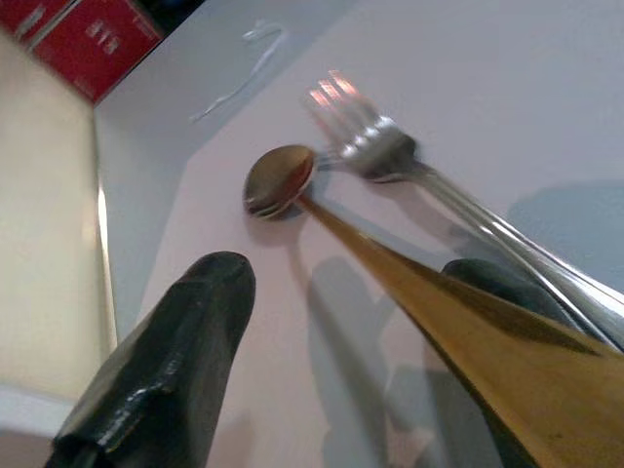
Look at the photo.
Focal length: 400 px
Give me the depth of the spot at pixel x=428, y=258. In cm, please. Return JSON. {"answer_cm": 12.5}
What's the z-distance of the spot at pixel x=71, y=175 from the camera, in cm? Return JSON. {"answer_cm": 34.8}
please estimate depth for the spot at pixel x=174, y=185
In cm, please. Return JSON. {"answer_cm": 26.3}
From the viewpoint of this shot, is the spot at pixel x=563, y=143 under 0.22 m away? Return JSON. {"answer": true}
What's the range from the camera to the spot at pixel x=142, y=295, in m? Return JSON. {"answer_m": 0.208}
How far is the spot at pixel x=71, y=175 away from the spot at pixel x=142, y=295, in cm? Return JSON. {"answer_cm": 20.4}
